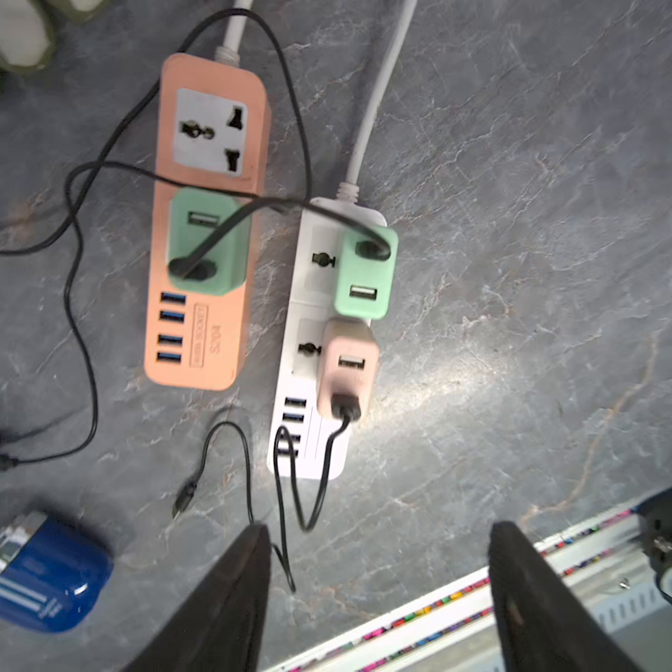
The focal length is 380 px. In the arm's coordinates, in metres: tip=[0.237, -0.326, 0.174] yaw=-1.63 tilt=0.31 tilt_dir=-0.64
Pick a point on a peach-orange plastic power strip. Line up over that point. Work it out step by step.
Peach-orange plastic power strip: at (235, 337)
Spot straight below the gripper: (340, 409)
Gap right in the image ≈ -0.053 m
Gap up in the image ≈ 0.021 m
Image right, in the arm's axes = (cos(yaw), sin(yaw)) = (cos(-1.63), sin(-1.63)) = (-0.059, -0.998)
Image up, in the arm's axes = (-sin(yaw), cos(yaw)) = (0.998, -0.059)
Move = gap right × image right + gap up × image up = -0.053 × (-0.059, -0.998) + 0.021 × (0.998, -0.059) = (0.024, 0.052) m
New position = tip + move = (0.237, -0.326) + (0.024, 0.052) = (0.261, -0.274) m
Length of the move = √(0.024² + 0.052²) = 0.057 m
Lined up to begin with (within 0.02 m)? 0.057 ≥ 0.02, so no
